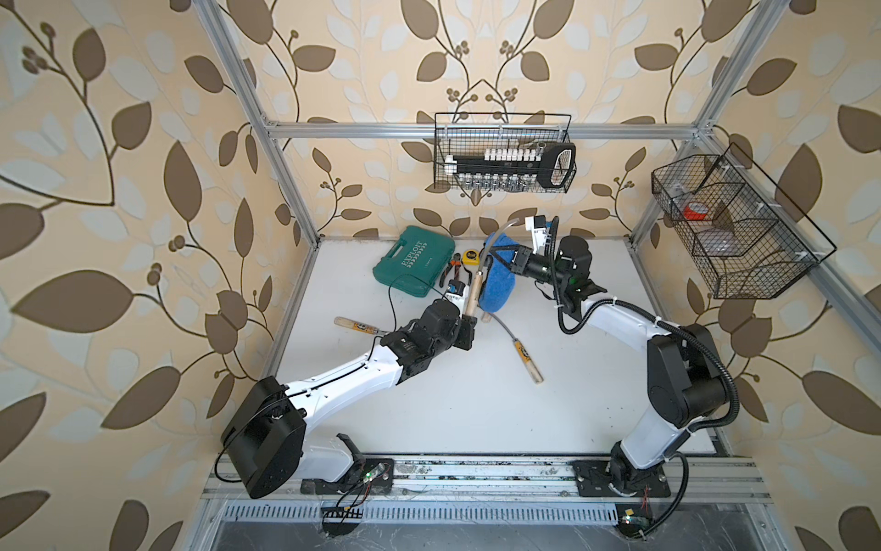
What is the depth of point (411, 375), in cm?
59.6
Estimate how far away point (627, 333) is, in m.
0.566
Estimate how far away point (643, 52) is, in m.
0.801
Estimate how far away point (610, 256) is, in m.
1.189
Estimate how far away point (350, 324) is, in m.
0.990
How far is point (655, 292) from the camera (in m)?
1.140
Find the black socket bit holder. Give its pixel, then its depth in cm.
(550, 166), 85.3 cm
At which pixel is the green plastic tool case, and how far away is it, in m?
(416, 263), 1.091 m
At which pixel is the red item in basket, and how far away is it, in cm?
(691, 214), 82.6 cm
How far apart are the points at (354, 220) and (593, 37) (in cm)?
87.5
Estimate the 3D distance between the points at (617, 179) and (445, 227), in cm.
59.1
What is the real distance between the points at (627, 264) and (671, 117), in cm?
46.6
